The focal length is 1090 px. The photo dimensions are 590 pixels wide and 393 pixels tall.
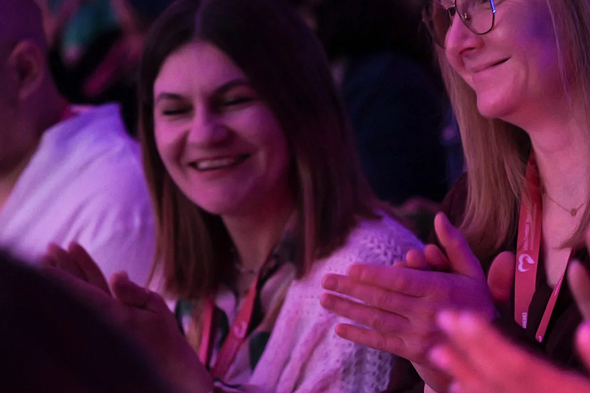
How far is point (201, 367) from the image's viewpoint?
171 cm

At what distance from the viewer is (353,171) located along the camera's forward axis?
2.04 meters

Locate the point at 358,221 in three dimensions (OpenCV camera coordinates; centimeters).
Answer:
(12, 5, 198)

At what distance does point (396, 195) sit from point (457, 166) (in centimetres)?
19

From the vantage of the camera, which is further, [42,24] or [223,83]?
[42,24]

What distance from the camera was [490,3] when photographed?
154cm

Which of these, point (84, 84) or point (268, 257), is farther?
point (84, 84)

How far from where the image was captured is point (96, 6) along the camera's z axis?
5.53 metres

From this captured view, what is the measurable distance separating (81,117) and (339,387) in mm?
1277

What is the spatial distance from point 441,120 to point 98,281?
1558 mm

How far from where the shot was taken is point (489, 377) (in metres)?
0.82

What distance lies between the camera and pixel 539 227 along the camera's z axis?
159 centimetres

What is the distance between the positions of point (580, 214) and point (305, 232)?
592 mm

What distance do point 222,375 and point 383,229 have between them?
1.27ft

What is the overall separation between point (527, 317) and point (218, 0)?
0.92m

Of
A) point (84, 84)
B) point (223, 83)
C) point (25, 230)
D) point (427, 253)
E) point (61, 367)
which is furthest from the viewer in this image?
point (84, 84)

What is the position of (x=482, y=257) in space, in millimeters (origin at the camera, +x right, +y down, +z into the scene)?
(293, 96, 1685)

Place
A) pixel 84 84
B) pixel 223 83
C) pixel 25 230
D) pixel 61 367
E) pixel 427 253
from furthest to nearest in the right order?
1. pixel 84 84
2. pixel 25 230
3. pixel 223 83
4. pixel 427 253
5. pixel 61 367

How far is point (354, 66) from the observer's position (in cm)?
300

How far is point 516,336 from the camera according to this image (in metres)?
1.19

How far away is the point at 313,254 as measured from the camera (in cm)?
193

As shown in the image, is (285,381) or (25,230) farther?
(25,230)

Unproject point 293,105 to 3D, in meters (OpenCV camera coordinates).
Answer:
(0.00, -0.17, 2.03)
